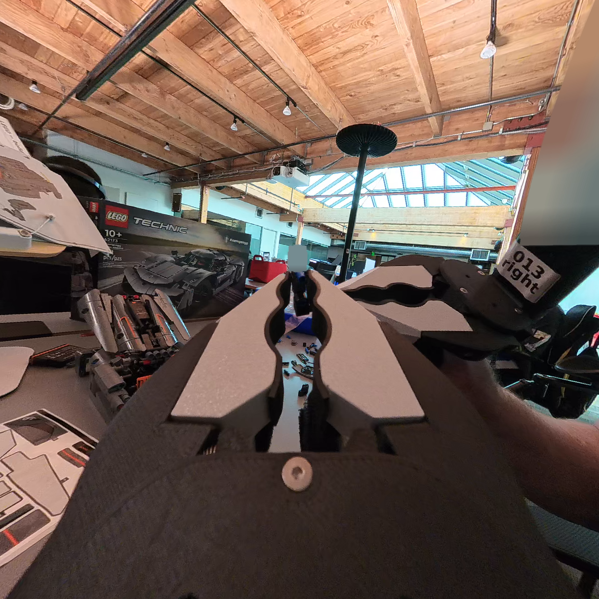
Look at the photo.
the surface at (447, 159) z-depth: 378 cm.
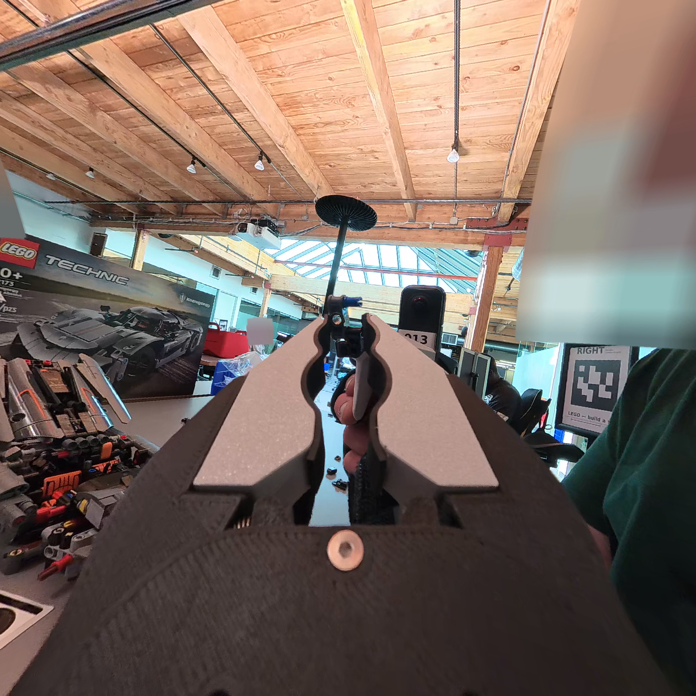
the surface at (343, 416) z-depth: 22 cm.
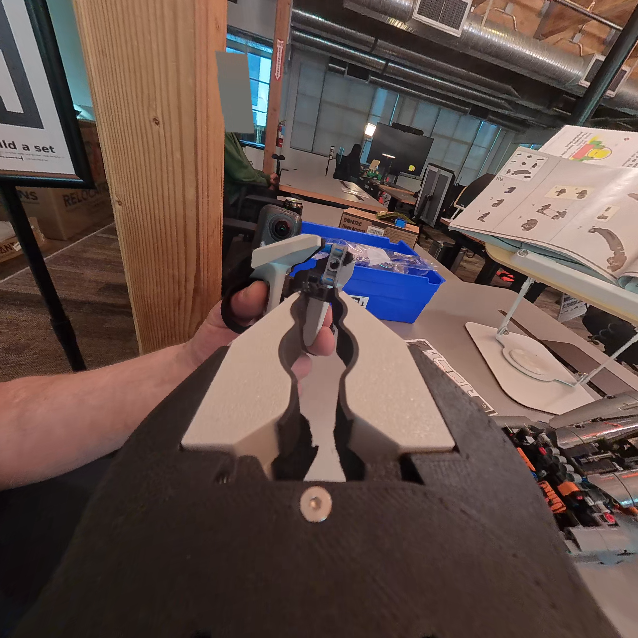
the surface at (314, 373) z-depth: 36 cm.
